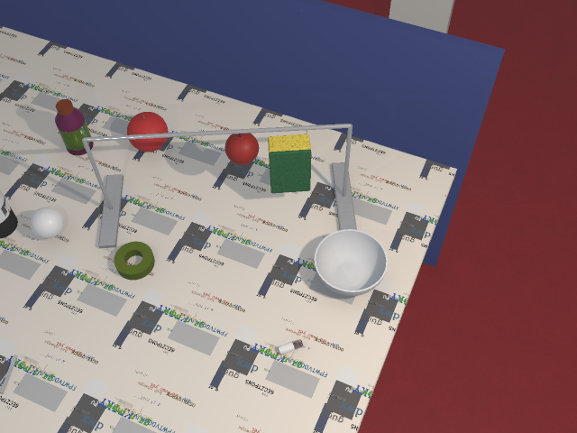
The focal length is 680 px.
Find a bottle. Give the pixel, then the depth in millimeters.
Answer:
(72, 127), 1269 millimeters

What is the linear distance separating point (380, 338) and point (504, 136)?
53.18 inches

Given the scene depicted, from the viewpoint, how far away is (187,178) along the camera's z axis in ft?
4.250

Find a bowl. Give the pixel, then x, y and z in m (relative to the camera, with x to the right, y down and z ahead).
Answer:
[351, 262], at (0.109, 0.079, 1.179)

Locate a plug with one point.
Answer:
[289, 346]

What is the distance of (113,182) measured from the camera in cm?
127.6

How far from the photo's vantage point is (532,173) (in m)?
2.147

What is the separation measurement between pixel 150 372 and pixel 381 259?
42.1cm

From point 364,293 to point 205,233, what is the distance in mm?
312

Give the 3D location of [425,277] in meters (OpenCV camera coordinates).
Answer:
(0.393, 0.174, 1.935)

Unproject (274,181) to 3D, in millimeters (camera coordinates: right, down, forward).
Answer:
(-24, -59, 1144)

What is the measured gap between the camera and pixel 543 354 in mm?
1797

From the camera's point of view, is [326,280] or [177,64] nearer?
[326,280]

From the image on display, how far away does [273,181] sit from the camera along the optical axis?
1.144 meters

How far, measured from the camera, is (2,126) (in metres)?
1.378

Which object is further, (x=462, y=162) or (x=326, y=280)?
(x=462, y=162)

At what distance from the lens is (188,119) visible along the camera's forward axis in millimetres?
1383

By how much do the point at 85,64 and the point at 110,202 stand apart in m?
0.416

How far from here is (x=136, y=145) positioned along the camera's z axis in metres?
1.297
